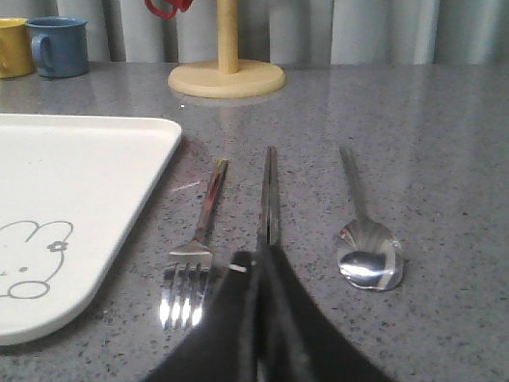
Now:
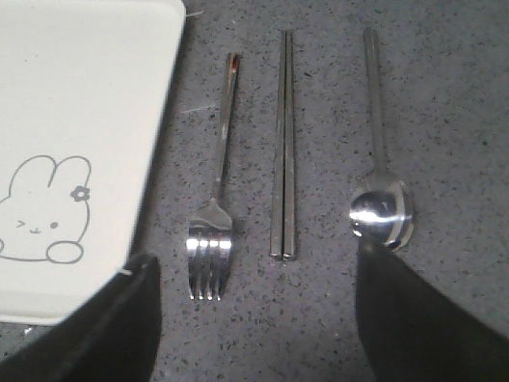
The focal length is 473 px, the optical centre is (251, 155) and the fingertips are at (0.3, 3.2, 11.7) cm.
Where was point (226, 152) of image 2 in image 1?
[210, 218]
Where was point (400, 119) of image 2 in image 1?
[380, 198]
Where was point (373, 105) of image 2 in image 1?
[353, 186]
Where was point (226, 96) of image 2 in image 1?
[213, 183]
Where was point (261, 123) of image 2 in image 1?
[247, 201]
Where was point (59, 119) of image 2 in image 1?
[50, 197]
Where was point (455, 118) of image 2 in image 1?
[432, 198]
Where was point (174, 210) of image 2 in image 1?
[152, 260]
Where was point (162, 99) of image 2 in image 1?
[153, 178]
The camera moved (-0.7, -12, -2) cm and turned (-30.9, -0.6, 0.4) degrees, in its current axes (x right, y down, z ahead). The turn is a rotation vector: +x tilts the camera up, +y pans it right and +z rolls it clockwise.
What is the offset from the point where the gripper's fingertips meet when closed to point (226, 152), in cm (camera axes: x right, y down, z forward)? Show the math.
Match in image 1: (210, 218)
Lens distortion: small
Corrected for the turn = (210, 218) rotated by (30.9, 0.6, -0.4) degrees = (212, -48)
Shift in y = -48 - 152 = -200 px
Pixels from centre = -48 - 155 = -203 px
Depth = (focal length * move down - pixels from centre * move ahead) / shift = (473 * (-12) - (-203) * (-2)) / (-200) = (-5676 - 406) / (-200) = -6082 / (-200) = 30.4 cm
Right of the camera = (x - centre x) * depth / focal length = (226 - 251) * 30.4 / 473 = -1.6 cm
Down from the camera = (y - centre y) * depth / focal length = (152 - 155) * 30.4 / 473 = -0.2 cm
Offset = (right, down, depth) - fingertips = (-1.6, -0.2, 30.4) - (0.3, 3.2, 11.7) = (-1.9, -3.4, 18.7) cm
Between the fingers? no
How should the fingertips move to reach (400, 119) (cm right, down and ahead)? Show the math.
Match in image 1: (380, 198)
Lens distortion: small
Corrected for the turn = (380, 198) rotated by (30.9, 0.6, -0.4) degrees = (399, -74)
Shift in y = -74 - 119 = -193 px
Pixels from centre = -74 - 155 = -229 px
Depth = (focal length * move down - pixels from centre * move ahead) / shift = (473 * (-12) - (-229) * (-2)) / (-193) = (-5676 - 458) / (-193) = -6134 / (-193) = 31.8 cm
Right of the camera = (x - centre x) * depth / focal length = (400 - 251) * 31.8 / 473 = 10.0 cm
Down from the camera = (y - centre y) * depth / focal length = (119 - 155) * 31.8 / 473 = -2.4 cm
Offset = (right, down, depth) - fingertips = (10.0, -2.4, 31.8) - (0.3, 3.2, 11.7) = (9.7, -5.6, 20.1) cm
Between the fingers? no
